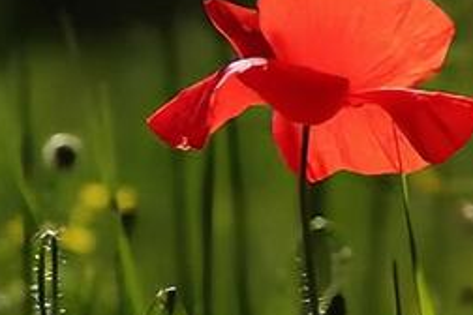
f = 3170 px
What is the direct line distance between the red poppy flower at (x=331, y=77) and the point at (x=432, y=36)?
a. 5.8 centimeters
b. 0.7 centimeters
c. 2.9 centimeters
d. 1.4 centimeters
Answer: c
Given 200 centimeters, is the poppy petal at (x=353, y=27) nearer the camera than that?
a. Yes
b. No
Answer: a
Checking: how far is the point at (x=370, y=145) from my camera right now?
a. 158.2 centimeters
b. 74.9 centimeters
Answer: b
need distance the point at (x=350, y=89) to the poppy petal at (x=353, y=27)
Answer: 1.4 centimeters.
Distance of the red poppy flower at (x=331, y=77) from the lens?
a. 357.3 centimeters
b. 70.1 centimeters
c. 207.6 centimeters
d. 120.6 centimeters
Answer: b
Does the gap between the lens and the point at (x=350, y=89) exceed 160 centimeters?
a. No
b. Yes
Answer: a
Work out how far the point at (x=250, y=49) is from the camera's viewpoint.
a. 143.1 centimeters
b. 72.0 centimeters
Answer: b
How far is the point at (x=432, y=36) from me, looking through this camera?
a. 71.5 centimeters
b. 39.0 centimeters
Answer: a
